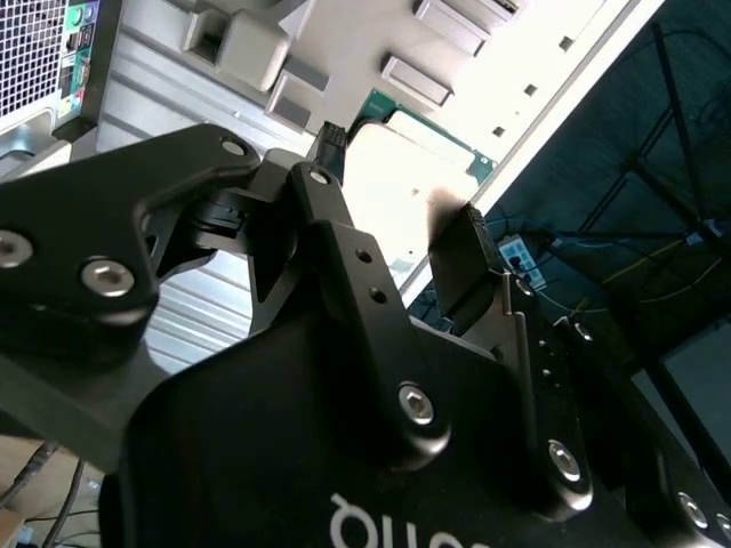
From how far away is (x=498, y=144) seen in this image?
0.388 metres

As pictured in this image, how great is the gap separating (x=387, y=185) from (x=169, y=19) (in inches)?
11.67

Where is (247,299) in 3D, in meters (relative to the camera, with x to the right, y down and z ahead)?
(-0.130, 0.031, 0.509)

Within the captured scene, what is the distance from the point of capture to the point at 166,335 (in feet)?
1.803

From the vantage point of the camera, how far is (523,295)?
0.123m

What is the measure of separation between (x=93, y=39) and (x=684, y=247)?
159.7 centimetres

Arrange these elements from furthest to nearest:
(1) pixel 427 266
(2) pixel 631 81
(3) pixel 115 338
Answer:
(2) pixel 631 81
(1) pixel 427 266
(3) pixel 115 338

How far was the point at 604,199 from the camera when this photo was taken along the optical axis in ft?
4.229

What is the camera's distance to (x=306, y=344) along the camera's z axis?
0.078m

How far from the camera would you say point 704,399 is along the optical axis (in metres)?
1.144

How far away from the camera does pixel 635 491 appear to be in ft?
0.303

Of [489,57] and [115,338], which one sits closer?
[115,338]

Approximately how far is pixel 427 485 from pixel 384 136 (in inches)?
3.98

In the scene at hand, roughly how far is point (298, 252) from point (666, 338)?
145.5 cm

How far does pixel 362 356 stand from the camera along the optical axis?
7.1 centimetres

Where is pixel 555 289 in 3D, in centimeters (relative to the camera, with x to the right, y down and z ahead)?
(63.6, 5.7, 149.2)

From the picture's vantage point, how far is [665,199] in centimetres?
118.0

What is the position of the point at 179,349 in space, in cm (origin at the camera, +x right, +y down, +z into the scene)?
(-22.9, 9.7, 56.5)

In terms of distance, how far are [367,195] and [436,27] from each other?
0.765 feet

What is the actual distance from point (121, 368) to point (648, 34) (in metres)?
1.314

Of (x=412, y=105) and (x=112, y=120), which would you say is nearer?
(x=412, y=105)

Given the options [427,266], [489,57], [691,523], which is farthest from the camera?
[427,266]

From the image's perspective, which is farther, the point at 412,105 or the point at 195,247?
the point at 412,105
